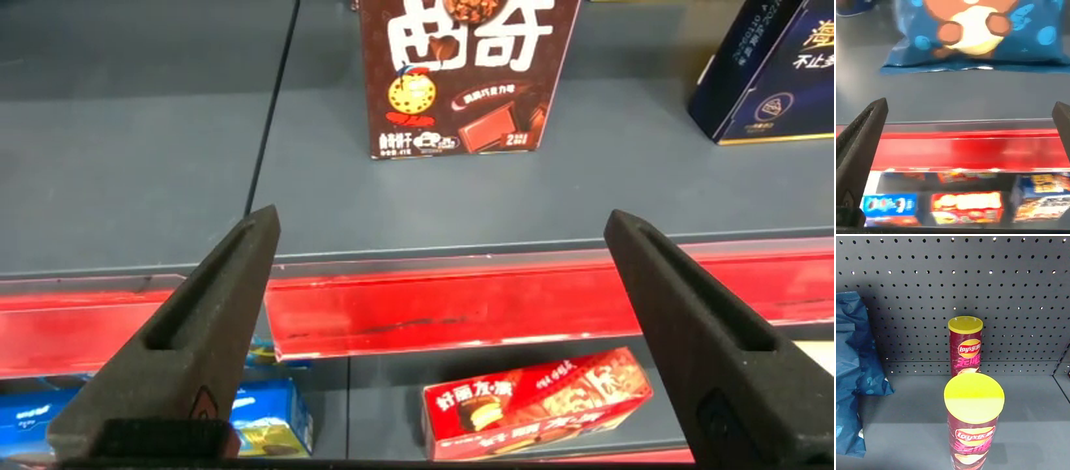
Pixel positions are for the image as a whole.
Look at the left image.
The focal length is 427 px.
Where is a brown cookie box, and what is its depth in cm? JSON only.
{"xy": [466, 72], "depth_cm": 18.7}
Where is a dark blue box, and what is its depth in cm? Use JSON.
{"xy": [769, 66], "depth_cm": 19.6}
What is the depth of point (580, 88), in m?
0.26
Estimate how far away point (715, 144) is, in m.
0.23
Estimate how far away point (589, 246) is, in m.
0.19
